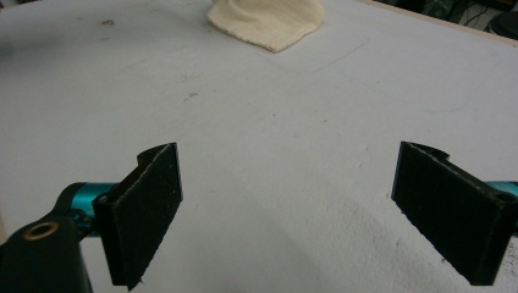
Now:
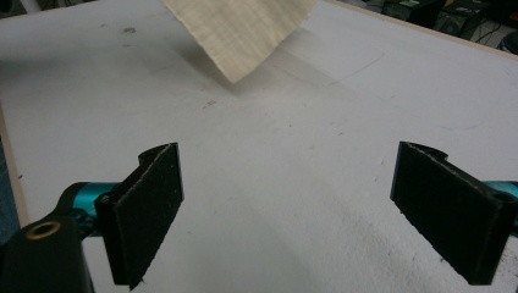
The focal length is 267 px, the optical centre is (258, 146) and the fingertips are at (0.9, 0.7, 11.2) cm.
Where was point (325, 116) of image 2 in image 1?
[309, 104]
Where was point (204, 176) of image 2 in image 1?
[186, 169]
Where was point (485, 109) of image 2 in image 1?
[470, 91]
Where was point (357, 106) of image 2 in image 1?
[341, 93]
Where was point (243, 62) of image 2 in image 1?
[227, 52]
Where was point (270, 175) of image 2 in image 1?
[253, 165]
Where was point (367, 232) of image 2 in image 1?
[351, 219]
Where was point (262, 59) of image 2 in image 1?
[245, 48]
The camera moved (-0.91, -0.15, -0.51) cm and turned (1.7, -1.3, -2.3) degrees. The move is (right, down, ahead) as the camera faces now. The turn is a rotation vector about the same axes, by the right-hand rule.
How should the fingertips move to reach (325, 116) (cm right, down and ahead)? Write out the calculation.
In image 1: (309, 104)
Lens distortion: small
Corrected for the turn = (309, 104) rotated by (-1.7, 1.3, 2.3) degrees = (317, 114)
Parallax in x = 317 - 325 = -8 px, too small to triangulate
Estimated depth ≈ 24.9 cm
Right of the camera = (x - centre x) · depth / focal length = (325 - 258) · 24.9 / 267 = 6.2 cm
Down from the camera = (y - centre y) · depth / focal length = (116 - 146) · 24.9 / 267 = -2.8 cm
From the fingertips = (right, down, depth) - fingertips = (6.2, -2.8, 24.9) - (0.9, 0.7, 11.2) = (5.3, -3.5, 13.7) cm
Between the fingers? no
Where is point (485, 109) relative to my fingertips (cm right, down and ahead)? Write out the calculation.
In image 1: (470, 91)
Lens distortion: small
Corrected for the turn = (470, 91) rotated by (-1.7, 1.3, 2.3) degrees = (481, 107)
Parallax in x = 481 - 485 = -4 px, too small to triangulate
Estimated depth ≈ 25.8 cm
Right of the camera ≈ 22.2 cm
Down from the camera ≈ -3.6 cm
From the fingertips = (right, down, depth) - fingertips = (22.2, -3.6, 25.8) - (0.9, 0.7, 11.2) = (21.3, -4.3, 14.6) cm
Between the fingers? no
